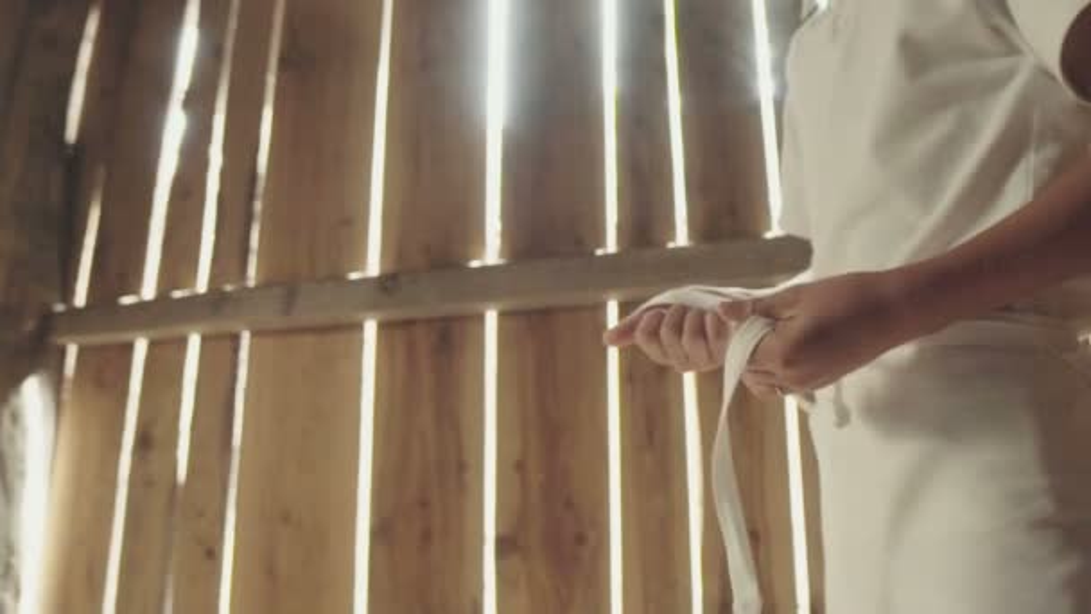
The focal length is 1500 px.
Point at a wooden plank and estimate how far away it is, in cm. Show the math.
Location: (440, 291)
Edge pixels: (52, 329), (806, 259)
Size in the image = sqrt((806 - 52)**2 + (329 - 259)**2) = 757 px
Physical size ~ 110.0 cm
Distance = focal length * physical size / size in the image = 1500 * 110.0 / 757 = 218.0 cm
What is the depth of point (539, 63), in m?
2.336
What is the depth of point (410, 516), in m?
2.146
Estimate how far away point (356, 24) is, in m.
2.482
